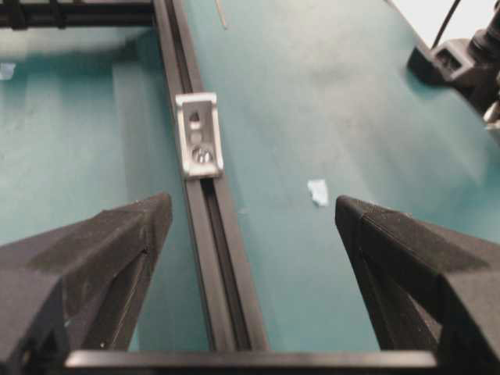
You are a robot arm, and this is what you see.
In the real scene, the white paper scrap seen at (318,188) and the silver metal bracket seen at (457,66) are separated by 7 inches, point to point.
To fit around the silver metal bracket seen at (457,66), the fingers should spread 1 inch.
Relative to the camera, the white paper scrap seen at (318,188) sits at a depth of 11 inches.
